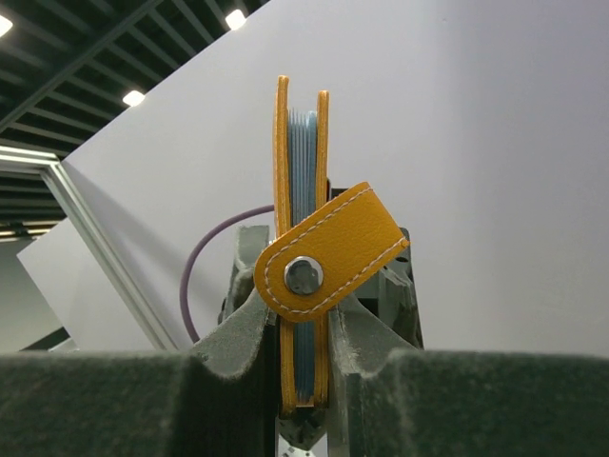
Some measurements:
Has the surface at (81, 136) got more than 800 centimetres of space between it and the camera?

No

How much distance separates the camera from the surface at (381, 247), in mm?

109 millimetres

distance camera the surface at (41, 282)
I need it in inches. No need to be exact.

38 inches

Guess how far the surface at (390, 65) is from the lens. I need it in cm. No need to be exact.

71 centimetres

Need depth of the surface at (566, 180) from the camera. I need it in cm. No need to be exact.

68 centimetres

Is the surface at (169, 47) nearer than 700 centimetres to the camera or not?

Yes

